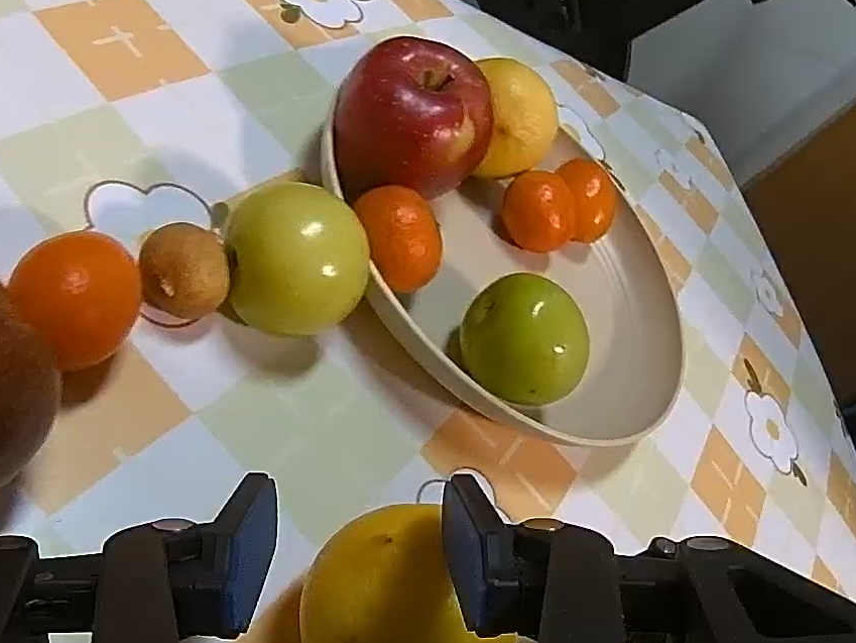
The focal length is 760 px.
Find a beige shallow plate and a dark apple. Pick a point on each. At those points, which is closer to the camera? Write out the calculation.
Beige shallow plate: at (616, 277), depth ≈ 36.5 cm
Dark apple: at (414, 122), depth ≈ 25.5 cm
Depths: 25.5 < 36.5
Answer: dark apple
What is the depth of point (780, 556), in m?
0.341
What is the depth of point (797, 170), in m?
0.784
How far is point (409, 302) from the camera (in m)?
0.280
